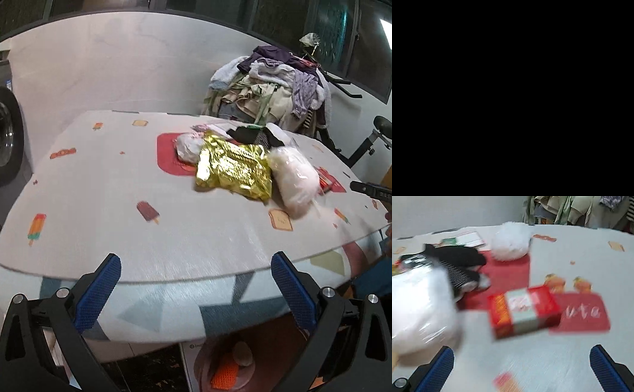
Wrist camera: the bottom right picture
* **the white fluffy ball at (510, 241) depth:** 31cm
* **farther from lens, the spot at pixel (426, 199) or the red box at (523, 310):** The spot at pixel (426, 199)
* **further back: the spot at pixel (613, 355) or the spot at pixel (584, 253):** The spot at pixel (584, 253)
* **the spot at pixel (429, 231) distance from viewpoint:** 108cm
